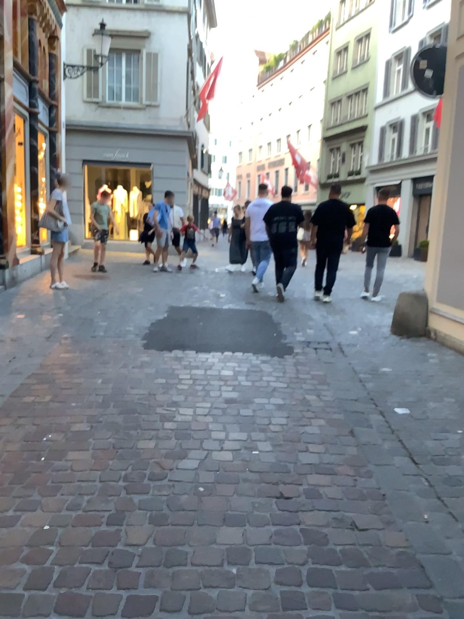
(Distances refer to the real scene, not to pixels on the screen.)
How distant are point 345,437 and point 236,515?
1052 millimetres

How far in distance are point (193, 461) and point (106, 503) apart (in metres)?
0.51

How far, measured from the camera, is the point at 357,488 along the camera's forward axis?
240 cm

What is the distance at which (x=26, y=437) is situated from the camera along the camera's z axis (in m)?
2.79

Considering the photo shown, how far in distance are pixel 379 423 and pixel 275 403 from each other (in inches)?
26.2

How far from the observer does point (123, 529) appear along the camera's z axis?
200 cm

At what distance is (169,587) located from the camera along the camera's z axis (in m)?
1.71

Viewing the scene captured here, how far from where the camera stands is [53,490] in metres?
2.26

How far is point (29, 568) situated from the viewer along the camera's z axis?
1.77 metres

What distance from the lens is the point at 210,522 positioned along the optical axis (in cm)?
206

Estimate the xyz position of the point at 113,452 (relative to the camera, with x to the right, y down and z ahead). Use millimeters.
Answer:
(-597, 760, 2629)

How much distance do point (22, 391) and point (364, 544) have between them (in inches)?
98.0

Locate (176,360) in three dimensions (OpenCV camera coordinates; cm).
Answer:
(-45, 48, 428)

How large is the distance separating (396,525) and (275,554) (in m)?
0.57

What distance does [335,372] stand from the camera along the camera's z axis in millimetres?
4172

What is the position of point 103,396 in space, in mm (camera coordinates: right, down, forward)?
(-839, 619, 3412)

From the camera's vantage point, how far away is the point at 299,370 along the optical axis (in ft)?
13.8

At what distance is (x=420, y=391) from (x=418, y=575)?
2080 millimetres
